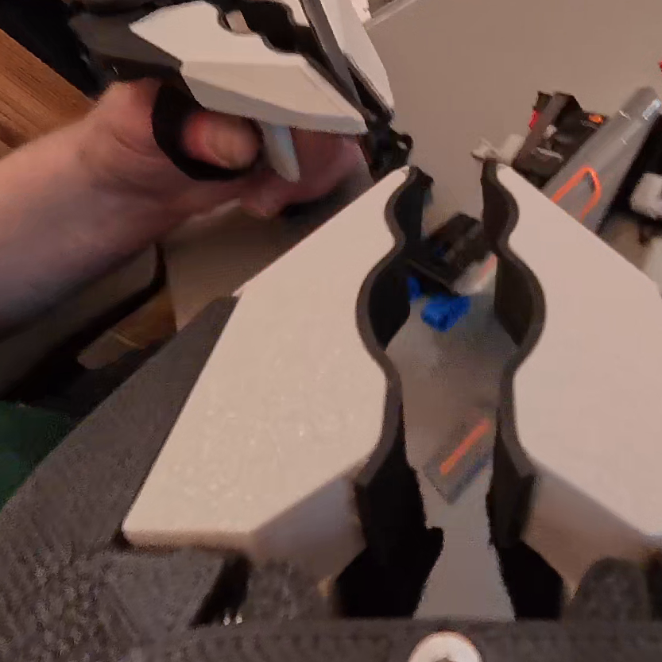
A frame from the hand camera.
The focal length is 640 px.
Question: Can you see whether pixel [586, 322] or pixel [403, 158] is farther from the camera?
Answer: It would be pixel [403, 158].

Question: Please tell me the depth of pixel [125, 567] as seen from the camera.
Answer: Estimated at 6.9 centimeters.

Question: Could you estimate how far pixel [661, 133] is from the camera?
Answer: The depth is 20.4 centimeters.

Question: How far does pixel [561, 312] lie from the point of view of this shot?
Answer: Its depth is about 8.7 centimeters.

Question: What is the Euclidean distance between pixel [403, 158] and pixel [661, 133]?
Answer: Around 9.4 centimeters, point to point.

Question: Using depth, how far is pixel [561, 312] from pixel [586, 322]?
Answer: 0.4 centimeters

